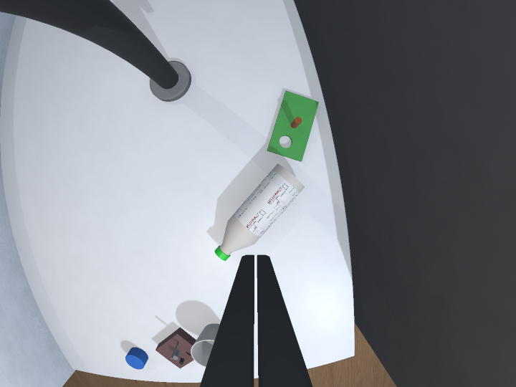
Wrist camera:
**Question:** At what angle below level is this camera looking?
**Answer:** About 85°

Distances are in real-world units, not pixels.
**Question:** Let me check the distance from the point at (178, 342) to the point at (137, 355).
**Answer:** About 15cm

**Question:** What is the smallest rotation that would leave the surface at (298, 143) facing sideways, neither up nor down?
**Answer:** About 90°

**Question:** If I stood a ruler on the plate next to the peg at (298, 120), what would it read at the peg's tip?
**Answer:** About 5cm

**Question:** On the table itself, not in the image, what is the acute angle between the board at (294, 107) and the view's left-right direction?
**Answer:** About 73°

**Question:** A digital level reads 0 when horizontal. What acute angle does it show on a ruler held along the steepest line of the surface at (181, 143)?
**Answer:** About 0°

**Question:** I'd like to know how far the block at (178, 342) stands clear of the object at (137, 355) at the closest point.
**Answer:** About 6cm

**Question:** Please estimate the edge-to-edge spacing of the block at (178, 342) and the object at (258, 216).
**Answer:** About 24cm

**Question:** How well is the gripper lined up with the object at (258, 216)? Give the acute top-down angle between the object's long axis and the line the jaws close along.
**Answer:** About 49°

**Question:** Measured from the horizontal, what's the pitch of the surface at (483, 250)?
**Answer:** About 90°

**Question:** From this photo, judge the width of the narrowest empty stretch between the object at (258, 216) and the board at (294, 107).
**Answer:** About 2cm

